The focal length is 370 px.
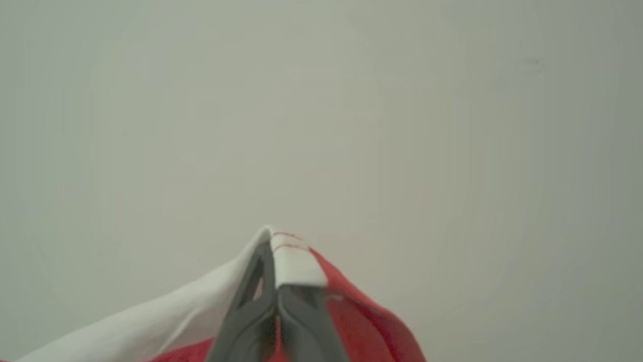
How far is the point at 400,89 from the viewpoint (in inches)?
17.70

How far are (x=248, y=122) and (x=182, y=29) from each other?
14.0 centimetres

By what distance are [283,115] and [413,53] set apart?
16.5cm

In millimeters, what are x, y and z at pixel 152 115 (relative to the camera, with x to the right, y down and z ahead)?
(-221, -85, 470)

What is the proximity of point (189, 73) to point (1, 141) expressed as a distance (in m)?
0.315

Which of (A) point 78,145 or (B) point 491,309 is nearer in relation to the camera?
(B) point 491,309

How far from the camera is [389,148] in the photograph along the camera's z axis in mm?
457

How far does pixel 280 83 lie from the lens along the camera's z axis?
0.448m

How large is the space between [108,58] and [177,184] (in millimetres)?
188

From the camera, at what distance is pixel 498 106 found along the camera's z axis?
429mm

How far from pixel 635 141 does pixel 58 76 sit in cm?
69.5

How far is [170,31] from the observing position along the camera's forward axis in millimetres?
457

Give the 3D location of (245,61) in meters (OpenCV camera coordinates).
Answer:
(-0.093, -0.144, 0.452)

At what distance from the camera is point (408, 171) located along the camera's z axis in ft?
1.496

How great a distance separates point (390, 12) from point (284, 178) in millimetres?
222

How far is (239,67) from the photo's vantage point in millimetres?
453

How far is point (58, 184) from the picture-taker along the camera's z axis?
1.624 ft

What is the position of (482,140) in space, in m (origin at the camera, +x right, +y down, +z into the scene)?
(0.181, -0.045, 0.435)

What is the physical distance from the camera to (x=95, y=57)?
473mm

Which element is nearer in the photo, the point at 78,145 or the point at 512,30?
the point at 512,30
